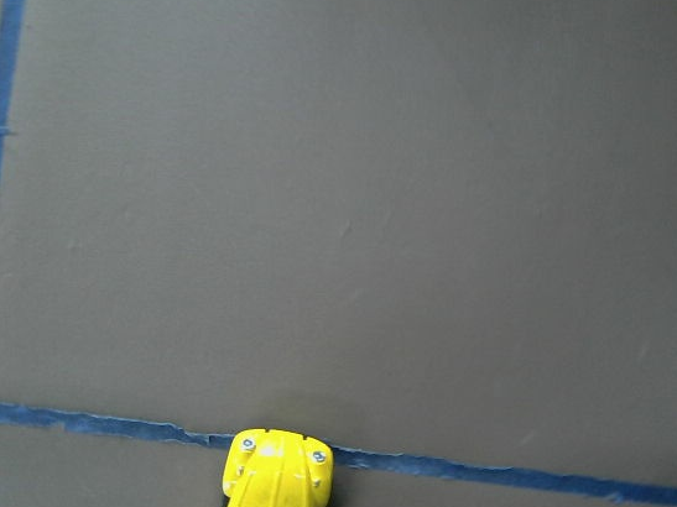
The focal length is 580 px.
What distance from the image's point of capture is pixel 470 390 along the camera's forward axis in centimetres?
27.4

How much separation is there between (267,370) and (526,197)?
0.147 meters

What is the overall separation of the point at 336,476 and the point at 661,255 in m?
0.190

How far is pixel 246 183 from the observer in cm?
26.9

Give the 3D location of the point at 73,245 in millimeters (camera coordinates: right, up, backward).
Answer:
(-122, 4, -268)

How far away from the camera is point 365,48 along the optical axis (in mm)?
268

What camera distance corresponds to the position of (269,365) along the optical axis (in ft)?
0.891

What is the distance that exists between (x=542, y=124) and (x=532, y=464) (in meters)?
0.164

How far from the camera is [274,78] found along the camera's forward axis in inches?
10.53

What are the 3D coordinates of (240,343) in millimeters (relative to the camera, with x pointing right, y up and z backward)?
(-46, -42, -271)

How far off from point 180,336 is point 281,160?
9.5cm

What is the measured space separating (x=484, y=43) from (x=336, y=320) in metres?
0.148

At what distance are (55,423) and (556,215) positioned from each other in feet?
0.838

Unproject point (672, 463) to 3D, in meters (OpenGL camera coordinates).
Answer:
(0.165, -0.104, -0.278)

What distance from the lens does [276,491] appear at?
9.81 inches

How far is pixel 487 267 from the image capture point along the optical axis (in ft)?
0.892

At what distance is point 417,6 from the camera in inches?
10.54

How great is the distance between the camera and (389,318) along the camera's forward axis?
0.892 feet
